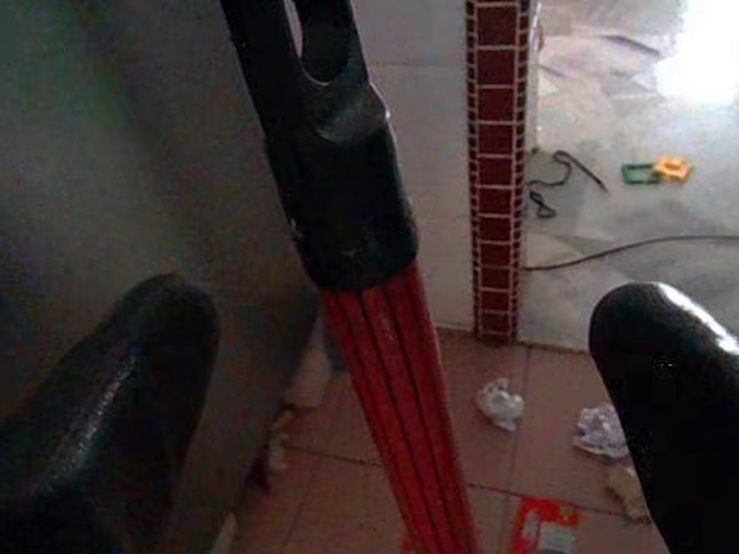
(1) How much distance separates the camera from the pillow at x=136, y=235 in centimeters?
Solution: No pillow visible.
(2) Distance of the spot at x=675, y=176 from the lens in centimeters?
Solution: 138.7
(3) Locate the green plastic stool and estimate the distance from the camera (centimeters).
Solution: Not in this picture.
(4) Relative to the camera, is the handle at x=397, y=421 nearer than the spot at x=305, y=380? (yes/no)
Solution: Yes.
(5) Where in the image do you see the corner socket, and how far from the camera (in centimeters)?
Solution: No corner socket in this image.
